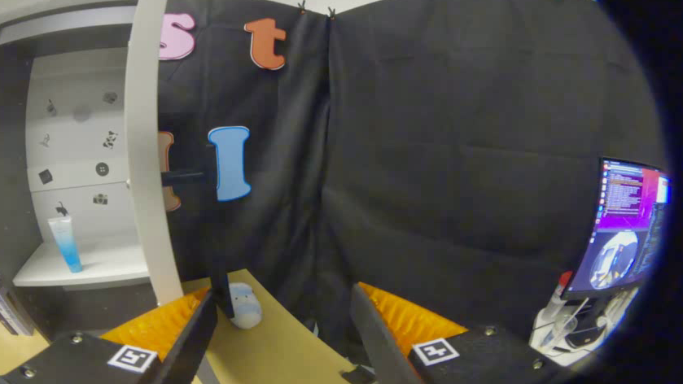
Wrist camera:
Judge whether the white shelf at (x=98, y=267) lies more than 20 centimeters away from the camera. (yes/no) Yes
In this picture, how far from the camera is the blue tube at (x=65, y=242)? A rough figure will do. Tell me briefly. Approximately 28 centimeters.
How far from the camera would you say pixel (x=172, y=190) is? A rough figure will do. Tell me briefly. About 81 centimeters from the camera.
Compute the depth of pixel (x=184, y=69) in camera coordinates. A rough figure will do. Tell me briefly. Roughly 74 centimeters from the viewpoint.
